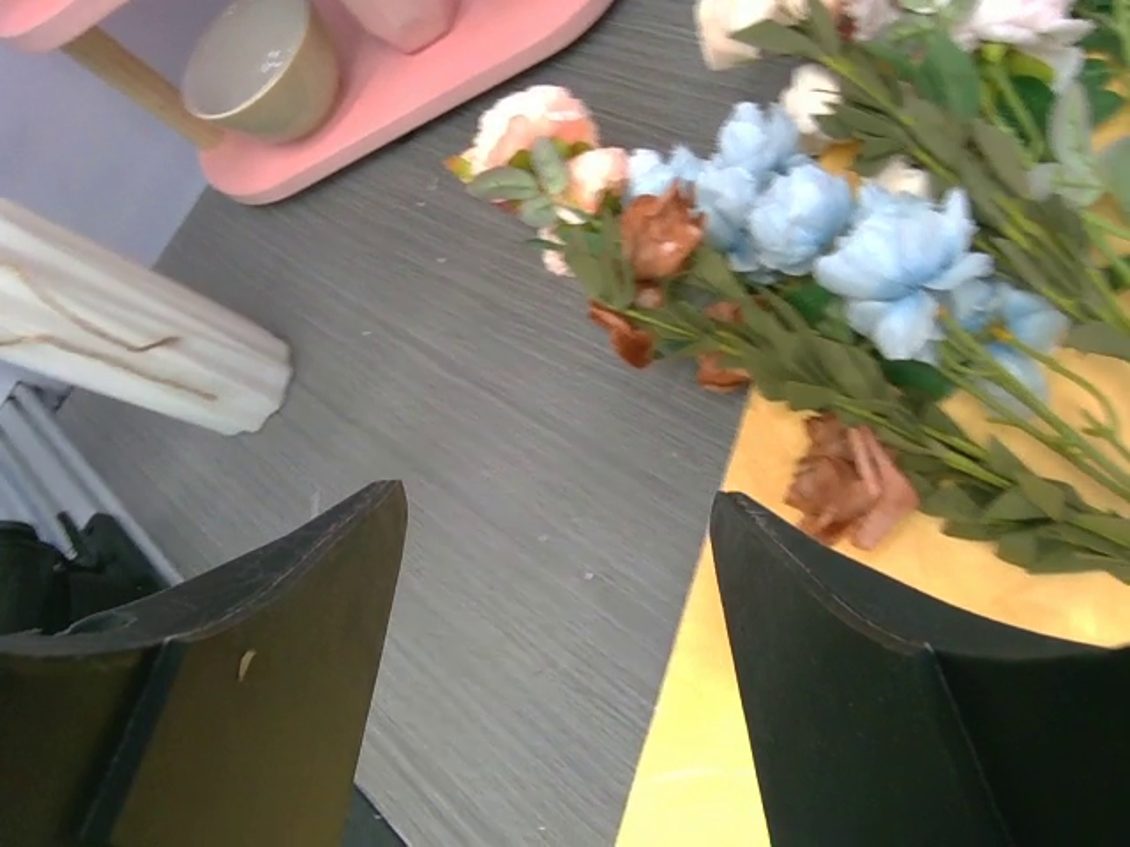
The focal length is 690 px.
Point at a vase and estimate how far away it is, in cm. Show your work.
Position in the image: (96, 322)
Opposite edges: (97, 392), (154, 274)
Apparent span = √((154 - 97)² + (392 - 274)²) = 131 px
Real span ≈ 7.7 cm
Depth = focal length × real span / apparent span = 690 × 7.7 / 131 = 40.6 cm
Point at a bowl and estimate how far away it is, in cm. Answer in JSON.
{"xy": [230, 83], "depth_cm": 50.6}
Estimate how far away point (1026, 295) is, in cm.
28.6
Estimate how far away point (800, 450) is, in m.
0.34
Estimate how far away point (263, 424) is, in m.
0.49
